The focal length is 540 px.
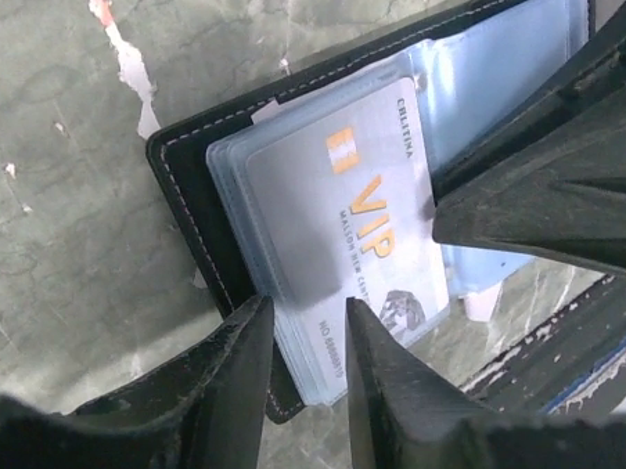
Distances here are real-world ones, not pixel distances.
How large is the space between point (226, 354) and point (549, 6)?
0.488 feet

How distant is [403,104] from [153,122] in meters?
0.067

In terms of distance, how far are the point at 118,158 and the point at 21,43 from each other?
0.030 metres

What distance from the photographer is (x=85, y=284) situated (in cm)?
13.4

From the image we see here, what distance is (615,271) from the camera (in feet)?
0.485

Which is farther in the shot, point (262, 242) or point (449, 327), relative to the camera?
point (449, 327)

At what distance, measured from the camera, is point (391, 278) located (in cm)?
17.0

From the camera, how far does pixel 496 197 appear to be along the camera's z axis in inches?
5.81

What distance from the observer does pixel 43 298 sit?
0.130 m

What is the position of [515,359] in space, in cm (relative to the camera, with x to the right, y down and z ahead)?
(9.6, 5.9, 25.3)

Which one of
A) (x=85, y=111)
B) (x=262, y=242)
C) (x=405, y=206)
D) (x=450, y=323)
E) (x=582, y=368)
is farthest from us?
(x=582, y=368)

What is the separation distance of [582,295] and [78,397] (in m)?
0.232

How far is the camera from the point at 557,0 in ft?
0.560

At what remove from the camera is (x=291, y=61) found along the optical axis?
5.53 inches

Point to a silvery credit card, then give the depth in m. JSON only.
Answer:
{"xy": [352, 234], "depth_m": 0.155}

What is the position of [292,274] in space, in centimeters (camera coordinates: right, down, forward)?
(-0.5, 1.1, 14.9)

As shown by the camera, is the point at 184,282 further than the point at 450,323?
No

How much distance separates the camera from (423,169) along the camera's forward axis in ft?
0.528
